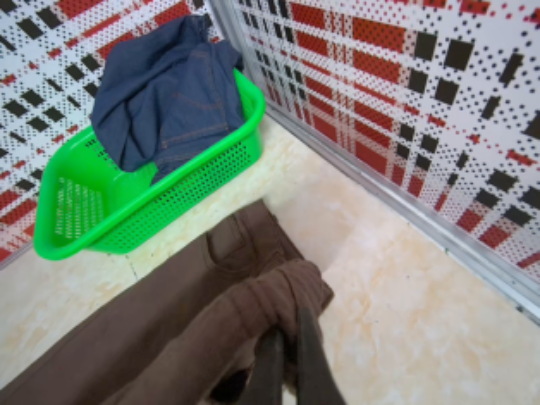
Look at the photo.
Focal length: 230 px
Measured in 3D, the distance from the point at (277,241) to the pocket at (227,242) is 78 millimeters.
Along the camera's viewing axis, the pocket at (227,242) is 343 millimeters out.
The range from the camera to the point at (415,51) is 215 millimeters.
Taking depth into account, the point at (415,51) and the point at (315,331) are 262 millimeters apart.
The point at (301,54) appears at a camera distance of 372 millimeters.
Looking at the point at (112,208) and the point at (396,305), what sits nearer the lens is the point at (396,305).
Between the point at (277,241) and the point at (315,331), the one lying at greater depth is the point at (277,241).
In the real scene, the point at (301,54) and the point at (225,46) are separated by 146 millimeters, point to point.
